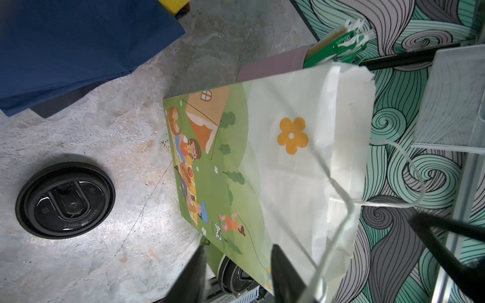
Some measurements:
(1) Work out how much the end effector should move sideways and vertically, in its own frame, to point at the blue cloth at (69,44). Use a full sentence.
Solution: It's 15.3 cm left and 10.3 cm up in the gripper's frame.
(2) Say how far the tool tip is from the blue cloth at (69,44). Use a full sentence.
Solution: The separation between the fingertips and the blue cloth at (69,44) measures 22.2 cm.
